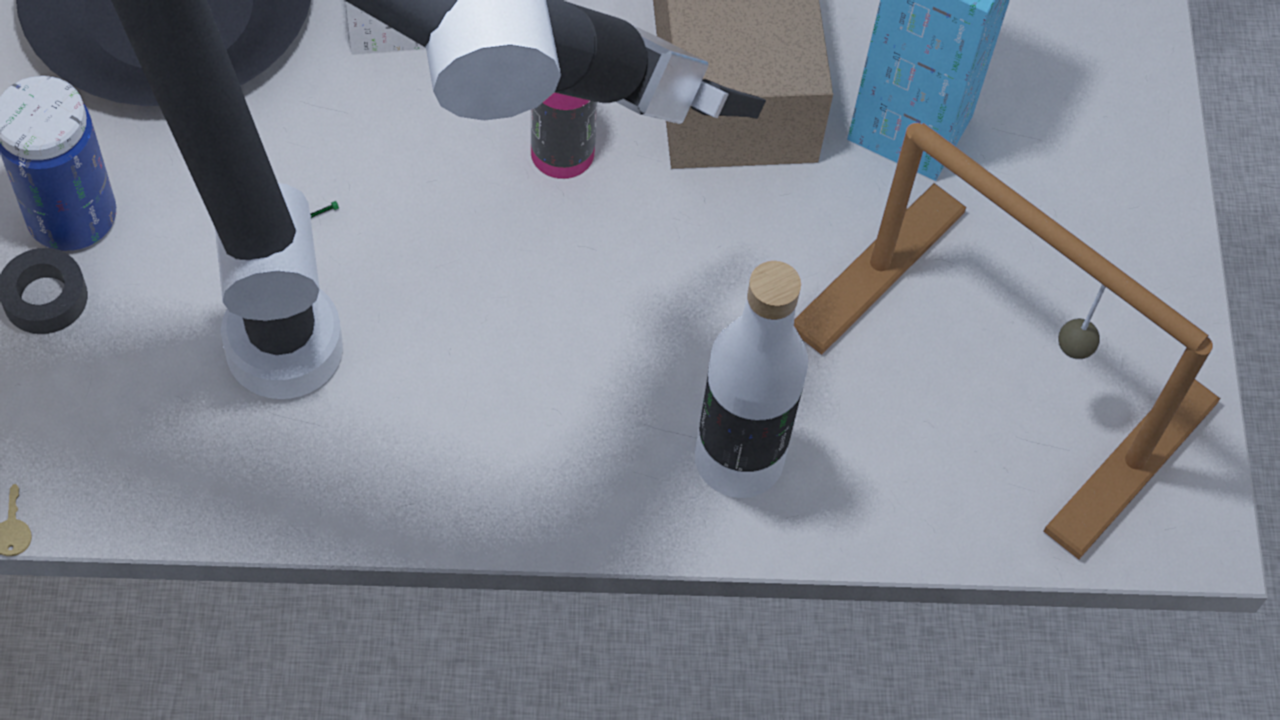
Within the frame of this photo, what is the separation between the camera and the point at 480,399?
148.3cm

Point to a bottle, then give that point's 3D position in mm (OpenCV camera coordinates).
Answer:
(753, 388), at (69, 17, 1329)

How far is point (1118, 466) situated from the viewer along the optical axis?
1.47 meters

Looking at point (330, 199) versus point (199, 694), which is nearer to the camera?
point (330, 199)

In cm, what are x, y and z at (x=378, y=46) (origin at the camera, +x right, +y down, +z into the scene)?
(-19.1, -22.9, 160.7)

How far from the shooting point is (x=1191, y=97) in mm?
1632

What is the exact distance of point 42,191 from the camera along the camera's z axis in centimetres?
144.8

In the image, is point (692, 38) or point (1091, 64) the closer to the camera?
point (692, 38)

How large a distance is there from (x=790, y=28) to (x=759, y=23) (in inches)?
0.86

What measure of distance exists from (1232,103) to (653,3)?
118.0cm

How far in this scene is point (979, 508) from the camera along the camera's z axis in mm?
1463

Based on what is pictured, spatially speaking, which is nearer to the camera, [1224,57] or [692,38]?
[692,38]

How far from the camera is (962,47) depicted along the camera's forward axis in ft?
4.76

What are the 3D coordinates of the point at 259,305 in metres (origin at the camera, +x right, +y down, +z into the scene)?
(-0.237, -0.034, 1.372)

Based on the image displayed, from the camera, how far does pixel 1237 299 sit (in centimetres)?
247.1

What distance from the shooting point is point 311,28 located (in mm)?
1621

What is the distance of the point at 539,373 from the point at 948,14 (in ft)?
1.19

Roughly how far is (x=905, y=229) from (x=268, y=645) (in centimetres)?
95.3
